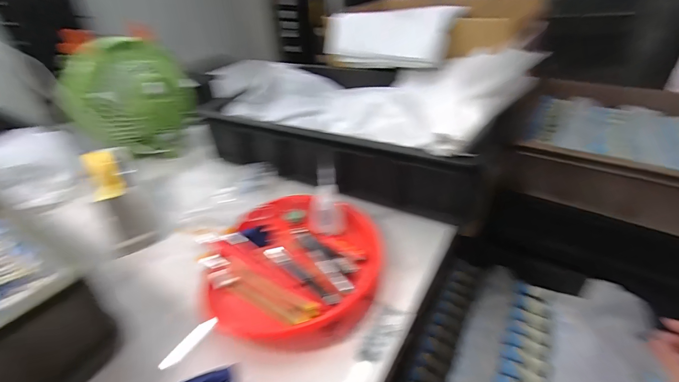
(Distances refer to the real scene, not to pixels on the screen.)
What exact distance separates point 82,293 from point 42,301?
0.120 feet

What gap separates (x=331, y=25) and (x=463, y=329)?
2.547 feet

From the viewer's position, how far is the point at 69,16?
5.472 feet

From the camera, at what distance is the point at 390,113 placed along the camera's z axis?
1.922ft

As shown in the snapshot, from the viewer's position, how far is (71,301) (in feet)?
1.05

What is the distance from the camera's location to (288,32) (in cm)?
247.1

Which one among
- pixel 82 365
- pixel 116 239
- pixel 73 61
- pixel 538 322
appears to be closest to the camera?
pixel 82 365

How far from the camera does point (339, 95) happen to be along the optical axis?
2.460ft

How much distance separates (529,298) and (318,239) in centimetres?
43.2

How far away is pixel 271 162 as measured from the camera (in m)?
0.64

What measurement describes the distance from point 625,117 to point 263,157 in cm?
80.3

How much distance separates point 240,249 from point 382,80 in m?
0.58

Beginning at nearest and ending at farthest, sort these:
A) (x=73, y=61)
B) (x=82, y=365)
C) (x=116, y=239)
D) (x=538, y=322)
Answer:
1. (x=82, y=365)
2. (x=116, y=239)
3. (x=538, y=322)
4. (x=73, y=61)

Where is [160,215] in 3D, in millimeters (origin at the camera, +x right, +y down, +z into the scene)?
(-322, 43, 571)

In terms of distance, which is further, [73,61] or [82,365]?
[73,61]

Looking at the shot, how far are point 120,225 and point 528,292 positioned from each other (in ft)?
2.44

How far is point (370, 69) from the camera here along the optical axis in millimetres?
837

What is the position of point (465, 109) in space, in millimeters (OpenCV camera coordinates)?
(193, -124, 485)

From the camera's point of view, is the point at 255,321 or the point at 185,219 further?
the point at 185,219

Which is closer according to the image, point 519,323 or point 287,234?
point 287,234

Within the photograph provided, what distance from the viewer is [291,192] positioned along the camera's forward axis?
0.63 m

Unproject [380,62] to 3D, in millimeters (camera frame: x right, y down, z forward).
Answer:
(104, -326, 809)

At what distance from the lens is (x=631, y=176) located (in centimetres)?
54.6
